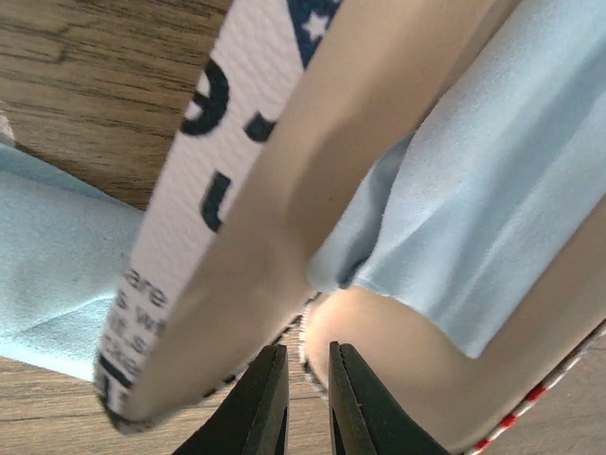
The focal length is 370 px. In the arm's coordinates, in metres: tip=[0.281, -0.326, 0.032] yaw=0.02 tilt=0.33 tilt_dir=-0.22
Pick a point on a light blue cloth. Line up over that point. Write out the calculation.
Light blue cloth: pixel (68, 234)
Going straight down, the gripper lands at: (292, 327)
Gap right in the picture: about -0.050 m
Gap up in the picture: about 0.035 m
Picture right, in the arm's axes = (cos(yaw), sin(yaw)) = (cos(0.02), sin(0.02)) = (1.000, 0.020)
Picture up, in the arm's axes = (-sin(yaw), cos(yaw)) = (-0.020, 1.000)
Move = gap right * picture right + gap up * picture up = -0.050 * (1.000, 0.020) + 0.035 * (-0.020, 1.000) = (-0.051, 0.034) m
Goal = tip + move = (0.281, -0.326) + (-0.051, 0.034) = (0.230, -0.292) m
Distance to move = sqrt((-0.051)^2 + 0.034^2) = 0.061 m
Lined up to begin with (within 0.02 m)? 0.061 >= 0.02, so no
